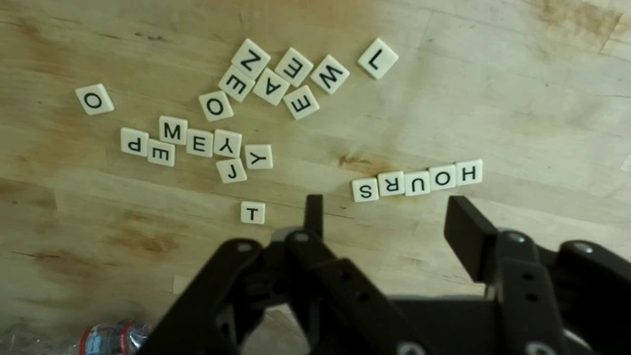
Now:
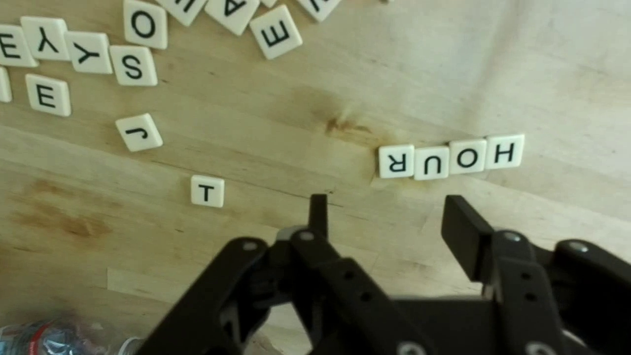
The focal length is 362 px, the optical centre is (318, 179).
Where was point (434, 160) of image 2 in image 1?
[418, 181]
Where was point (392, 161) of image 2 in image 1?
[388, 184]
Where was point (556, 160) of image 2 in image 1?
[508, 176]
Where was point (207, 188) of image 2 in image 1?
[253, 210]
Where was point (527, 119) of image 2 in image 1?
[483, 148]
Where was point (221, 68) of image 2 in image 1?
[263, 126]
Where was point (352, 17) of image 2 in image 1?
[353, 89]
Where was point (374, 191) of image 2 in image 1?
[377, 205]
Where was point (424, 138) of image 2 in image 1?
[410, 166]
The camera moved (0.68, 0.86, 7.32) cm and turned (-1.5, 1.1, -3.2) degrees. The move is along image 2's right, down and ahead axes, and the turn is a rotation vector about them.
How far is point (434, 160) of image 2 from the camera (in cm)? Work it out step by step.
Same point in image 1: (418, 181)
Lens distortion: small
With the camera's turn undone = (418, 181) rotated by (1.5, -1.1, 3.2) degrees = (411, 177)
Disparity in x = 411 − 434 = -23 px
Pixels from centre = 411 − 318 = 93 px
Depth = (focal length × move right − pixels from centre × move ahead) / disparity = (362 × 0.68 − 93 × 7.32) / (-23) = (246.16 − 680.76) / (-23) = -434.6 / (-23) = 18.9 cm
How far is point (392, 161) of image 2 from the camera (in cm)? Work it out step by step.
Same point in image 1: (388, 184)
Lens distortion: small
With the camera's turn undone = (388, 184) rotated by (1.5, -1.1, 3.2) degrees = (381, 178)
Disparity in y = 178 − 161 = 17 px
Pixels from centre = 178 − 179 = -1 px
Depth = (focal length × move down − pixels from centre × move ahead) / disparity = (362 × 0.86 − (-1) × 7.32) / 17 = (311.32 − (-7.32)) / 17 = 318.64 / 17 = 18.7 cm
